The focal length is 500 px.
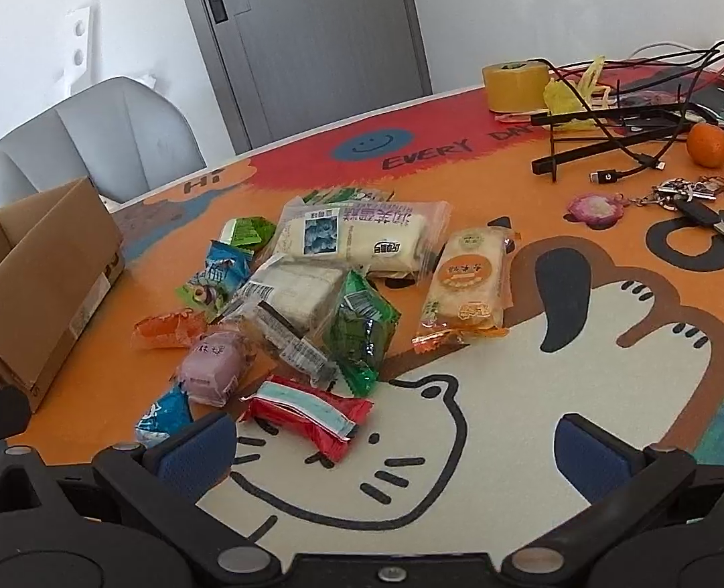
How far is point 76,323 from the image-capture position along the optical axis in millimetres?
365

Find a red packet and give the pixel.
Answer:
(304, 413)

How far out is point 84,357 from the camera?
0.350m

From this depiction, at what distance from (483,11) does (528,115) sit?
98.1cm

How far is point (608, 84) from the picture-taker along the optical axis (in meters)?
0.559

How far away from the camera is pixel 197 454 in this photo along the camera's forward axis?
4.30 inches

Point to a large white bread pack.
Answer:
(357,232)

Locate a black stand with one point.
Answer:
[632, 122]

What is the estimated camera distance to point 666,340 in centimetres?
22.6

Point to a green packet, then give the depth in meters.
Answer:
(361, 333), 0.247 meters

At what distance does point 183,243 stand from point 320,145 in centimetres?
21.5

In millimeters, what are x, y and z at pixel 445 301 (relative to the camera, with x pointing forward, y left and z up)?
(262, -44, -4)

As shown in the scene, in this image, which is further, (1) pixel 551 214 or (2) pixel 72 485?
(1) pixel 551 214

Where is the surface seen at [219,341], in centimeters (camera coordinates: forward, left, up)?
(27.9, 8.2, -2.7)

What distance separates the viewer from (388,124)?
1.922 feet

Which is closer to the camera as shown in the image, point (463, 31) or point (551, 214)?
point (551, 214)

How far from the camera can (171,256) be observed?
0.446 metres

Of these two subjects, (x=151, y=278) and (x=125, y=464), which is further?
(x=151, y=278)

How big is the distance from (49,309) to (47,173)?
29.20 inches

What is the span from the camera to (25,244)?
1.028ft

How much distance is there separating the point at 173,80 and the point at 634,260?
6.270 ft
